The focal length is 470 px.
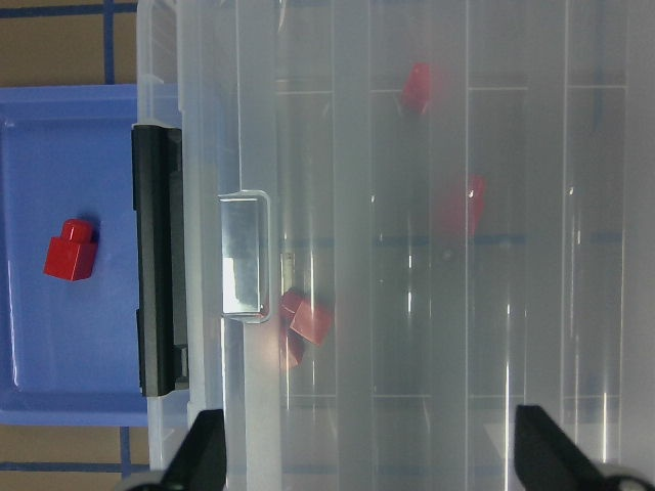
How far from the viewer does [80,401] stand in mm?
481

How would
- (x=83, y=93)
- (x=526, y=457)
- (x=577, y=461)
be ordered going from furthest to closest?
(x=83, y=93) → (x=526, y=457) → (x=577, y=461)

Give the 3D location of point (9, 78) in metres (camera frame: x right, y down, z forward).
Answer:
(-0.320, -0.169, 0.471)

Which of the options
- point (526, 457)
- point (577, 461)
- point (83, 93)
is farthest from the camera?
point (83, 93)

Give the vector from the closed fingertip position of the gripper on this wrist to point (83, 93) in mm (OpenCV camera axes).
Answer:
(-247, -204, 290)

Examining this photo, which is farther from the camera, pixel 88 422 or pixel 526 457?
pixel 88 422

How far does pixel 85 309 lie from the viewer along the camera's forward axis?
481 mm

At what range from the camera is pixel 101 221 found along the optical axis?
1.558ft

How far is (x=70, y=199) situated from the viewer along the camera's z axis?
47.5cm

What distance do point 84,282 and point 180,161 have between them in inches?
10.11

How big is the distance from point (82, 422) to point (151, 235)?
0.952ft

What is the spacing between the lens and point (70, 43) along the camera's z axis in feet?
1.53

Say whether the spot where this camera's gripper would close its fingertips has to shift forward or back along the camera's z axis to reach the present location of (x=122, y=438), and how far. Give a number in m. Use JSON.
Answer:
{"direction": "forward", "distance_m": 0.329}

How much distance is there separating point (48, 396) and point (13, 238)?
16.5 cm

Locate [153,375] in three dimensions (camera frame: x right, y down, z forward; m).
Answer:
(-0.112, 0.082, 0.301)

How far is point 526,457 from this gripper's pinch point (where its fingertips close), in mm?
50

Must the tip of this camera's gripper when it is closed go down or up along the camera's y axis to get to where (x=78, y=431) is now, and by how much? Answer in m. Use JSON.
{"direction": "down", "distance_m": 0.133}

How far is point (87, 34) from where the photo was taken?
0.47 m

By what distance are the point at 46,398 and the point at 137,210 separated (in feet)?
1.01

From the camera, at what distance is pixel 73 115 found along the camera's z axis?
1.527 ft

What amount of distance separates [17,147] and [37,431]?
0.29m

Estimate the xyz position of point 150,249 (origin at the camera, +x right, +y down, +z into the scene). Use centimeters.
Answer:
(-11.1, 0.1, 29.5)

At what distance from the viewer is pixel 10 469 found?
0.50 meters

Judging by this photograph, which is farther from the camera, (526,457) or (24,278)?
(24,278)

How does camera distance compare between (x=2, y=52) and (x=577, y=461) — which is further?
(x=2, y=52)

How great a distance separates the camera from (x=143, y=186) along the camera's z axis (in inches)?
11.52

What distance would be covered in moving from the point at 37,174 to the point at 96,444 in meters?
0.28
